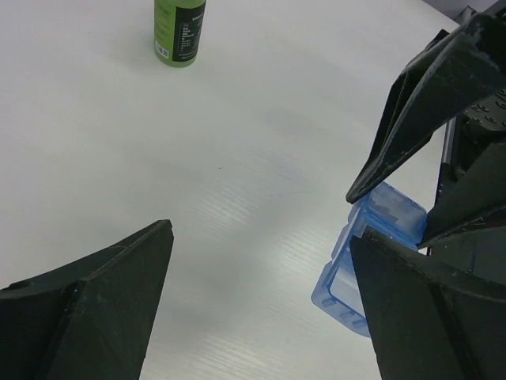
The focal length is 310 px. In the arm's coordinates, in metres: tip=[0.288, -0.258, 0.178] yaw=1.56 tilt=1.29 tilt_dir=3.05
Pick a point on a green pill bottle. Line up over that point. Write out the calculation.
Green pill bottle: at (178, 17)
Going straight down, the gripper lands at: (215, 275)
Gap right in the image: about -0.059 m
Gap up in the image: about 0.230 m
Image right, in the arm's axes = (cos(yaw), sin(yaw)) = (cos(1.56), sin(1.56)) = (0.011, 1.000)
Image up, in the arm's axes = (-sin(yaw), cos(yaw)) = (-1.000, 0.011)
Move = gap right * image right + gap up * image up = -0.059 * (0.011, 1.000) + 0.230 * (-1.000, 0.011) = (-0.231, -0.056) m
Goal = tip + move = (0.288, -0.258) + (-0.231, -0.056) = (0.057, -0.314) m
Length of the move = sqrt((-0.231)^2 + (-0.056)^2) = 0.238 m
Lined up to begin with (within 0.02 m)? 0.238 >= 0.02, so no
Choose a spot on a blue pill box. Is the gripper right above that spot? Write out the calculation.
Blue pill box: at (385, 210)
Going straight down, the gripper lands at: (215, 275)
Gap right in the image: about 0.075 m
Gap up in the image: about 0.018 m
Image right, in the arm's axes = (cos(yaw), sin(yaw)) = (cos(1.56), sin(1.56)) = (0.011, 1.000)
Image up, in the arm's axes = (-sin(yaw), cos(yaw)) = (-1.000, 0.011)
Move = gap right * image right + gap up * image up = 0.075 * (0.011, 1.000) + 0.018 * (-1.000, 0.011) = (-0.017, 0.075) m
Goal = tip + move = (0.288, -0.258) + (-0.017, 0.075) = (0.271, -0.183) m
Length of the move = sqrt((-0.017)^2 + 0.075^2) = 0.077 m
Lined up (within 0.02 m)? 0.077 >= 0.02, so no
